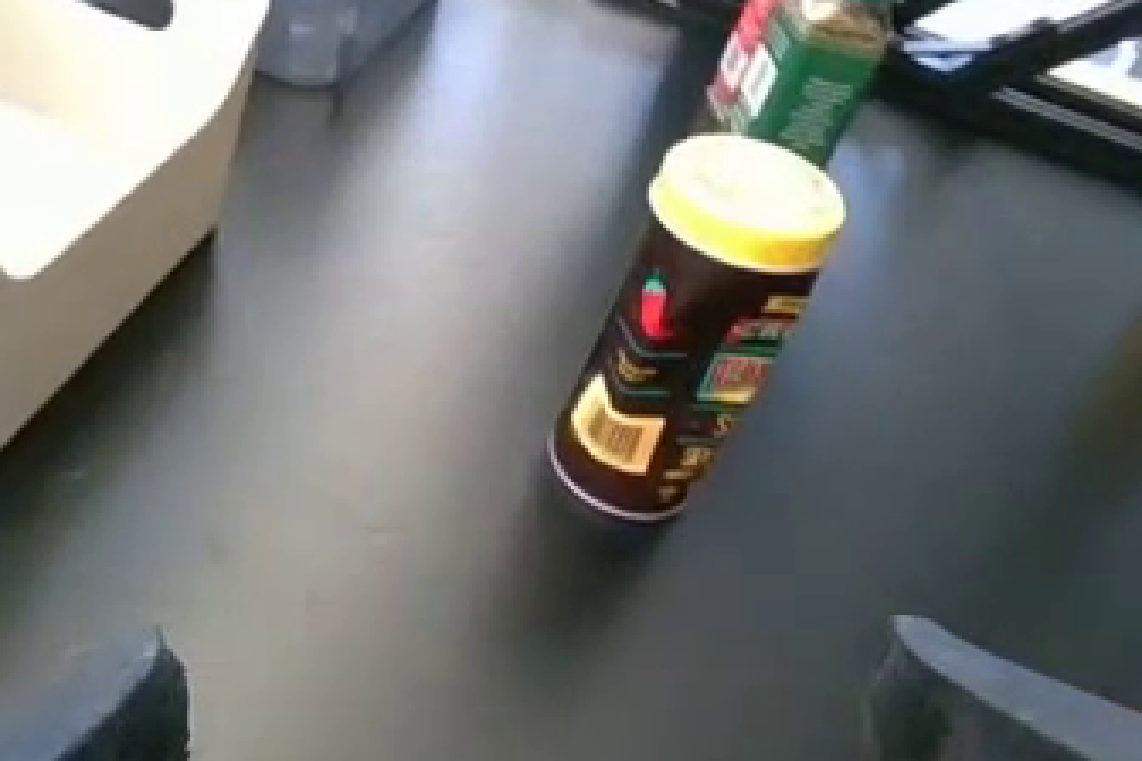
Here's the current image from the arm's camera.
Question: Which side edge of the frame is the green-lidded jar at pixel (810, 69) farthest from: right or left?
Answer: Left.

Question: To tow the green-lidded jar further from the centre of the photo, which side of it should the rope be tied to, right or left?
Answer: Right.

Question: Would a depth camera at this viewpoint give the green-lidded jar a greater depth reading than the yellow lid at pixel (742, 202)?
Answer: Yes.

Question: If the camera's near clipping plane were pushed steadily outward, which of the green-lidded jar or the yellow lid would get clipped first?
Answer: The yellow lid.

